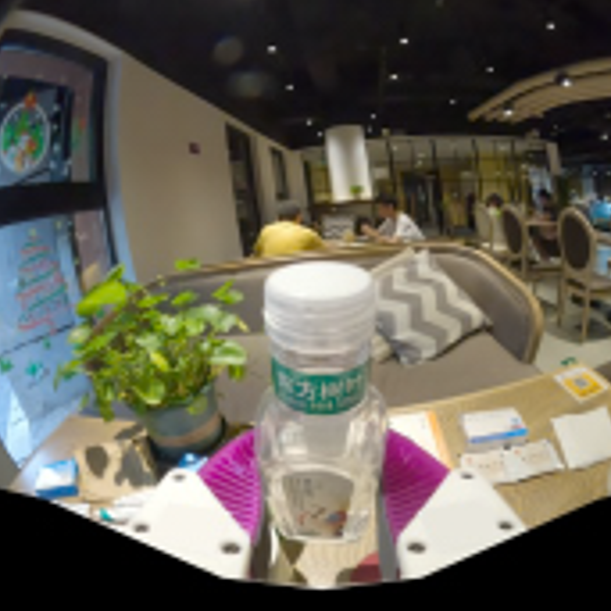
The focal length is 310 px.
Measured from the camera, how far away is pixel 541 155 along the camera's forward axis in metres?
4.519

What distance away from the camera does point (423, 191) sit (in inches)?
215.98

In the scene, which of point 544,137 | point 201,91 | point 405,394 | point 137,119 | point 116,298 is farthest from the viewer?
point 544,137

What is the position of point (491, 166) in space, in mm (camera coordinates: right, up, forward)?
(3725, 2850, 5045)

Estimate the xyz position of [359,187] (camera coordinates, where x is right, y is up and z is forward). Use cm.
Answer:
(86.5, 194.3, 484.0)

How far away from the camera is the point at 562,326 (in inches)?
78.18

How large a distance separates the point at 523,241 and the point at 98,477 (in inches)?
116.68

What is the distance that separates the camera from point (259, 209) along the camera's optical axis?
4.561 metres

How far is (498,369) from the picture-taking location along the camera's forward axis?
845 mm

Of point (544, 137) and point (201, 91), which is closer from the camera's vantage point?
point (201, 91)

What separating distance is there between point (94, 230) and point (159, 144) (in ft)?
2.825

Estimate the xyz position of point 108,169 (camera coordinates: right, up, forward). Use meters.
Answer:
(-1.165, 0.790, 1.427)

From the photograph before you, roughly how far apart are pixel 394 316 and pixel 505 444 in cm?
77.2

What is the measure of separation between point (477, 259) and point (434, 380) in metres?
0.621

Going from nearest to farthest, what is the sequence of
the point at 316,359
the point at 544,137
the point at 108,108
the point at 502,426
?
the point at 316,359
the point at 502,426
the point at 108,108
the point at 544,137

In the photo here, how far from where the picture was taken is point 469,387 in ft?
2.621

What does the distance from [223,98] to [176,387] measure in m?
3.631

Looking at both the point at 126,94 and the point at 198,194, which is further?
the point at 198,194

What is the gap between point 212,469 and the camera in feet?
0.344

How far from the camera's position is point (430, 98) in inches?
160.84

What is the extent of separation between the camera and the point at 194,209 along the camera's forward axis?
2.438 metres

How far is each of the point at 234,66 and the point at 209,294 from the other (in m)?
2.699

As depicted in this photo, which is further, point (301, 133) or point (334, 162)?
point (301, 133)
